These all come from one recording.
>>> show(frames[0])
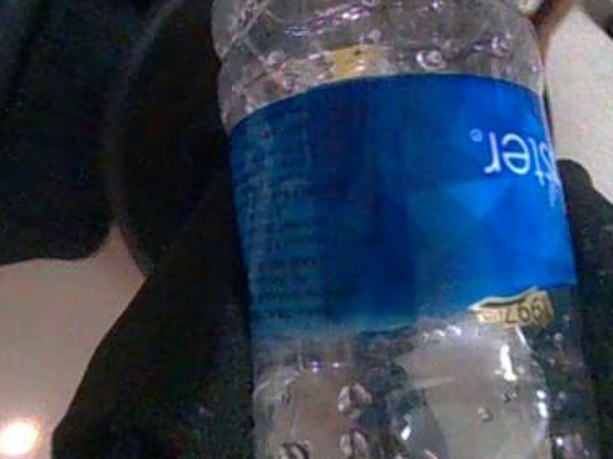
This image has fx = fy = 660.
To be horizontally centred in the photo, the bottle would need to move left.
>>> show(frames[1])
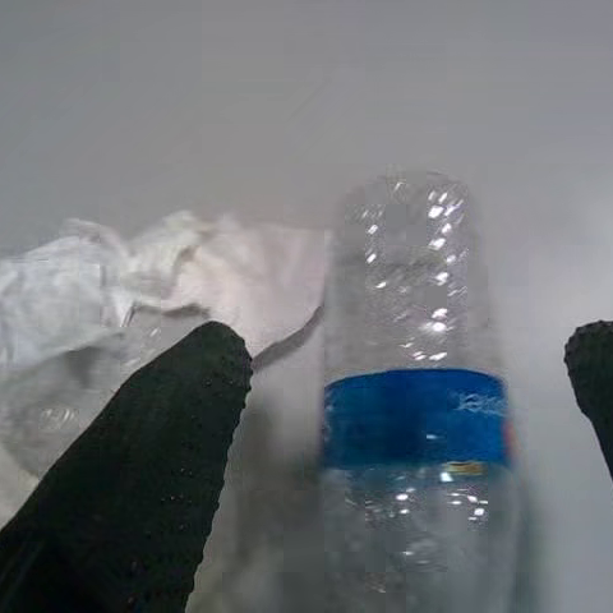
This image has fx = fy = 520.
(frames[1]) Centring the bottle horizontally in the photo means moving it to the left.
